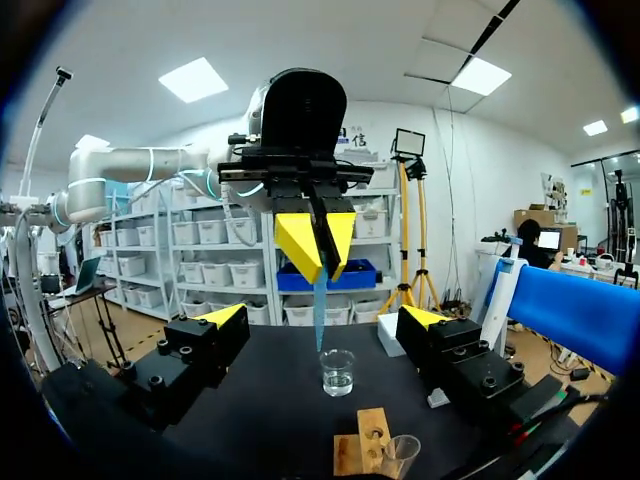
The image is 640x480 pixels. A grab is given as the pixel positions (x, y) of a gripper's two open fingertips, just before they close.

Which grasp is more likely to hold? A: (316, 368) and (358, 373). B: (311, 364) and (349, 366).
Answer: A

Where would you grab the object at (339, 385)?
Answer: [[315, 371], [359, 369]]

